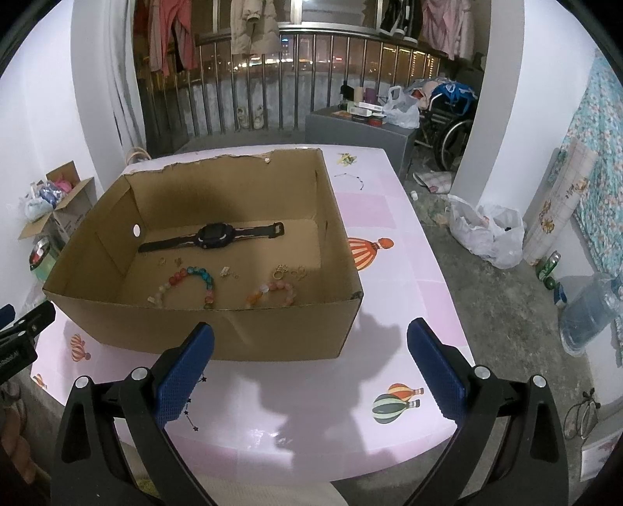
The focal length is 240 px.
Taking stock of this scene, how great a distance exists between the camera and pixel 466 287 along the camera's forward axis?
0.873 metres

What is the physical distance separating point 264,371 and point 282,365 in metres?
0.019

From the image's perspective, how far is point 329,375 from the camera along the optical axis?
210 mm

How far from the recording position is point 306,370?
8.38 inches

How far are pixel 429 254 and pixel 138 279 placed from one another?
1.378 feet

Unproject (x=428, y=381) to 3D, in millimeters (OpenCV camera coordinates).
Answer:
(47, 48, 76)

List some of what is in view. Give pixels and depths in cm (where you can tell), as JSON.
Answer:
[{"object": "white plastic bag", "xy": [486, 233], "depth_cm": 91.4}, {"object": "multicoloured bead bracelet", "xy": [190, 282]}, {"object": "pink-orange bead bracelet", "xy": [272, 294]}, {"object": "open cardboard box", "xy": [217, 331]}, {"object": "black watch", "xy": [214, 235], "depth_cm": 31.4}]

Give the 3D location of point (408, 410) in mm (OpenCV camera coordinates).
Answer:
(96, 146, 182)

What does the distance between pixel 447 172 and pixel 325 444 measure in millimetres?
1709

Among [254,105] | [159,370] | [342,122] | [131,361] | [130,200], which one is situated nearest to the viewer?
[159,370]

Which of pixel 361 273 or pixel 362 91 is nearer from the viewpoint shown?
pixel 361 273

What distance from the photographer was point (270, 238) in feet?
1.088

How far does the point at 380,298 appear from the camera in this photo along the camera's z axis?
0.269 m

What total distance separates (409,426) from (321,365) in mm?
109

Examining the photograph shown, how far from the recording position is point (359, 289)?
0.138 m

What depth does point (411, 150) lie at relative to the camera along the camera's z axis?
112.0 centimetres

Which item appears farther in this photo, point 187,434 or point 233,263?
point 233,263

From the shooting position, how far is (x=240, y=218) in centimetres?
35.0
